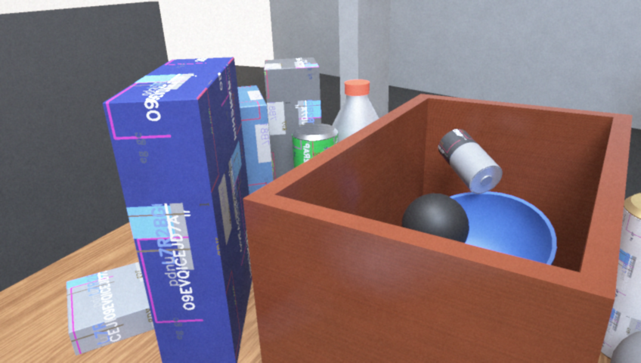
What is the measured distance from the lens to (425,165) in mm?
534

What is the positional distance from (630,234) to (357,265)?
22.1 centimetres

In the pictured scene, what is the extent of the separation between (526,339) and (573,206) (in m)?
0.292

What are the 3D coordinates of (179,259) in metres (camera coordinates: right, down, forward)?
(-0.104, 0.057, 0.343)

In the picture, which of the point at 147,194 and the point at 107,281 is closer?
the point at 147,194

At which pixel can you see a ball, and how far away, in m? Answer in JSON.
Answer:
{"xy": [438, 217], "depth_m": 0.378}

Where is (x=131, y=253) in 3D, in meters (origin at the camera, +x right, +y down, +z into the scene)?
(-0.226, 0.086, 0.557)

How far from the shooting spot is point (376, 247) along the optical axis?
249 millimetres

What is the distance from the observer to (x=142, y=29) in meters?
0.829

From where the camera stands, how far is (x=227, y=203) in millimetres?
378

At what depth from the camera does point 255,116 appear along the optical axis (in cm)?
48.8

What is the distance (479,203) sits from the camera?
17.46 inches

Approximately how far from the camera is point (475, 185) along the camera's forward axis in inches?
16.77

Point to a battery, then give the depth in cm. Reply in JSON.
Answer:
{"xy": [469, 161], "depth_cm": 42.6}

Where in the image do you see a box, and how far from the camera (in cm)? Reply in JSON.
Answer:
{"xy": [107, 308], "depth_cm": 42.4}

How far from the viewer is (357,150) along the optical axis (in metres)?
0.382

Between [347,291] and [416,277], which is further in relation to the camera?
[347,291]

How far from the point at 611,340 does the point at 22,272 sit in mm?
767

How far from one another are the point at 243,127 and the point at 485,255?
323 millimetres
